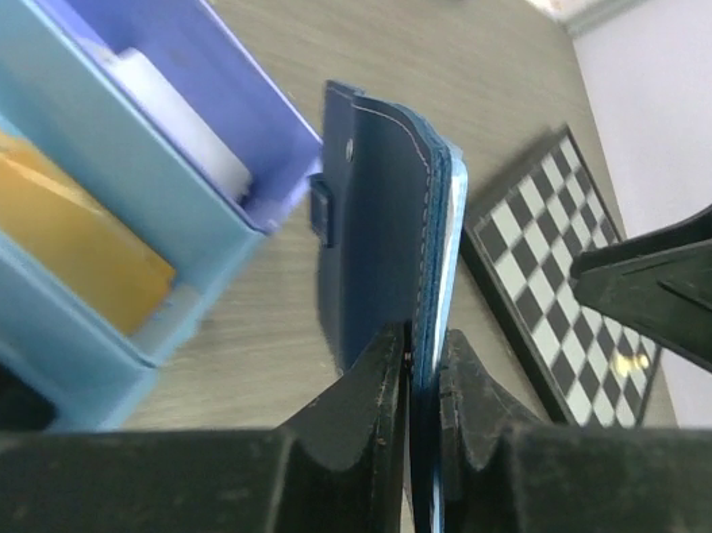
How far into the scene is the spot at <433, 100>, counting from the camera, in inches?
Around 21 in.
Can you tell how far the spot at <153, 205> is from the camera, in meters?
Around 0.27 m.
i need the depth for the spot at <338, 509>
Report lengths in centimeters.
Around 5 cm.
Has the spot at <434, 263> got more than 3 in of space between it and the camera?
Yes.
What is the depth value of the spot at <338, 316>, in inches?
Around 8 in.
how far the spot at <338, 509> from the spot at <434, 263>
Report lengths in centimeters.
Around 7 cm.
